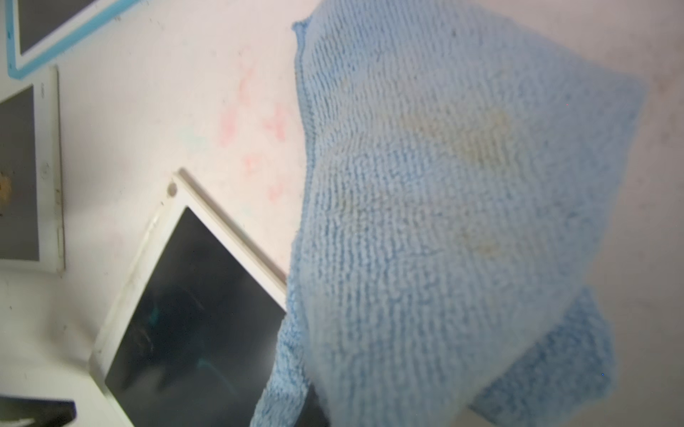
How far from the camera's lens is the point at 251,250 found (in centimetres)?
12.9

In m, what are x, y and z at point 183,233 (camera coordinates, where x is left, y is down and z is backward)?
(0.097, 0.012, -0.145)

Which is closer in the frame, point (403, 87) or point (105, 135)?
point (403, 87)

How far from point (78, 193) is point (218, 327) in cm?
15.9

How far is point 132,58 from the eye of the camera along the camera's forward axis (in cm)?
16.3

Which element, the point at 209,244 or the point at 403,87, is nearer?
the point at 403,87

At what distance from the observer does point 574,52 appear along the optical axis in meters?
0.084

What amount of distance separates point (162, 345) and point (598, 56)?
0.250 m

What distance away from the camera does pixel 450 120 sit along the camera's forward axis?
0.234ft

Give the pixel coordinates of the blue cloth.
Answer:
(444, 221)

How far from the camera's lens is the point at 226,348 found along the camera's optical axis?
0.134 metres

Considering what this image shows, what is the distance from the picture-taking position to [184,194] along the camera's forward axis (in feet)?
0.478

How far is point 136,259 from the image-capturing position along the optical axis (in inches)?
6.32

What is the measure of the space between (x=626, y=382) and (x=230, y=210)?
177 mm

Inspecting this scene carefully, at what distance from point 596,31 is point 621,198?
0.179ft

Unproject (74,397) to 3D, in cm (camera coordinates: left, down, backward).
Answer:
(20.9, 13.5, -18.6)

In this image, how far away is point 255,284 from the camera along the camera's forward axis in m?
0.128

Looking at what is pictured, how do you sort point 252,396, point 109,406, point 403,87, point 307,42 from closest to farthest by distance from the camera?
point 403,87, point 307,42, point 252,396, point 109,406
